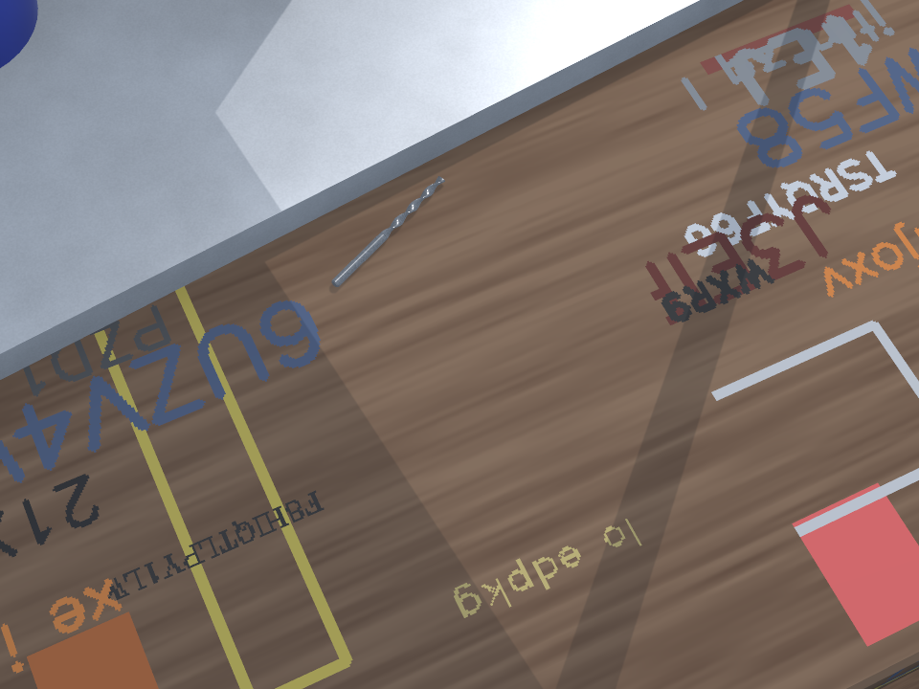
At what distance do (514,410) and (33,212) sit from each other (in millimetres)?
165

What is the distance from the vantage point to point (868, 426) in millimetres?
440

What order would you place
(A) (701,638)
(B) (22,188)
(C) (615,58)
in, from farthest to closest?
(C) (615,58) → (B) (22,188) → (A) (701,638)

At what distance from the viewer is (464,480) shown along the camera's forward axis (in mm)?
430

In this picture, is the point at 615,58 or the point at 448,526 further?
the point at 615,58

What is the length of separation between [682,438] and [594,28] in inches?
5.86

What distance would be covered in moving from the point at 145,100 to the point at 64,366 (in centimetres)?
9.4

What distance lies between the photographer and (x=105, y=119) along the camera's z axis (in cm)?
47.0

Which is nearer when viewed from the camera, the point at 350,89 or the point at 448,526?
the point at 448,526

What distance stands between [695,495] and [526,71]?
0.155 m

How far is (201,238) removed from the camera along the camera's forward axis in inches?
17.71

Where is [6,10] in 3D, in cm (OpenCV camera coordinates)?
(-14.5, -10.7, 45.8)

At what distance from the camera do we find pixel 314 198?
0.460 m

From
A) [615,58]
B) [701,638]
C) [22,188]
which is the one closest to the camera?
[701,638]

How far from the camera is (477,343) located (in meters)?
0.451

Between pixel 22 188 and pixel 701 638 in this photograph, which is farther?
pixel 22 188

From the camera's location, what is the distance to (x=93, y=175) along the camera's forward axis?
460mm

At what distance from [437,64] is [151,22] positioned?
0.099m

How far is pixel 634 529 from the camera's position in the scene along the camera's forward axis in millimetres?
423

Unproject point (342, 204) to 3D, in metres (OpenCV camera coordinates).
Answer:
(-0.039, -0.046, 0.472)

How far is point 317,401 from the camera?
44.0 cm

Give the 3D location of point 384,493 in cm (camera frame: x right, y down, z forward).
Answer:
(-2.2, 4.4, 42.7)

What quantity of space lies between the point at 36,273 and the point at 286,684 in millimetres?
150
